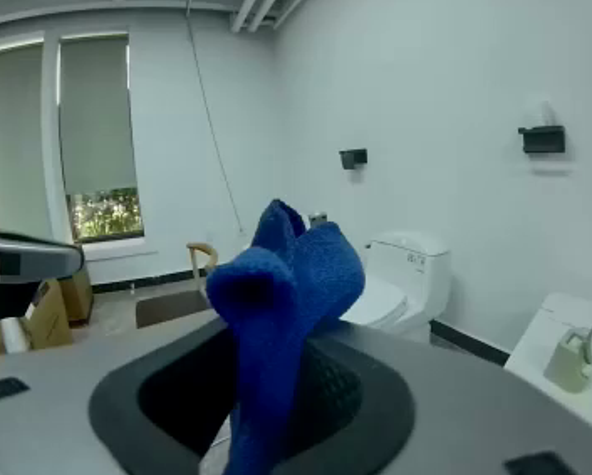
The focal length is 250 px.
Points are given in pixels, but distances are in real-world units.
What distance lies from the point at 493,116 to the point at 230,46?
2356mm

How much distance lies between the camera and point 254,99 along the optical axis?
2275mm

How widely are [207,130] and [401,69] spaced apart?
1749mm

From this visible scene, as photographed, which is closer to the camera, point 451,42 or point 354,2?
point 451,42

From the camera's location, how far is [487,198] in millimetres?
1021

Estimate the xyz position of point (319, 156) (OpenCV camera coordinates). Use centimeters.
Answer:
(20.5, -66.3, 203.9)

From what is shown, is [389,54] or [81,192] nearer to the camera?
[389,54]

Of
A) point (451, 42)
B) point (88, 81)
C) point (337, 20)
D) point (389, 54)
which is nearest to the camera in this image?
point (451, 42)

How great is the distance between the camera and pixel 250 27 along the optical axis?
6.350 ft

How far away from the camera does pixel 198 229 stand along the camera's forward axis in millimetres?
2352

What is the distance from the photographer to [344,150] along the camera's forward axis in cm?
176.2

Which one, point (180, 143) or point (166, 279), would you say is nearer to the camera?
point (180, 143)

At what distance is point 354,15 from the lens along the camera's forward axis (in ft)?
4.176

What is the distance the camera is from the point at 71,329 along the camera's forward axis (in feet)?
4.681

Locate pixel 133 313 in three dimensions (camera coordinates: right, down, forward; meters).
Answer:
(-1.269, 0.648, 1.784)

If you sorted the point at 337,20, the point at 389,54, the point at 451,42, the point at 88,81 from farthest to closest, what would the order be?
1. the point at 88,81
2. the point at 337,20
3. the point at 389,54
4. the point at 451,42

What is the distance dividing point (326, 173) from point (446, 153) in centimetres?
103.1

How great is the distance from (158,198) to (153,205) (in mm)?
79

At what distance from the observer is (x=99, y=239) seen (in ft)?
6.754

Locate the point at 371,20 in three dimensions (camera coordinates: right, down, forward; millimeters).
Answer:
(507, -1286, 1195)

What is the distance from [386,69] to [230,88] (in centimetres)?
156.1

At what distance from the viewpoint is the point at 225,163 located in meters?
2.311

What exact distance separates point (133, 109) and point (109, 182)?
0.716 meters
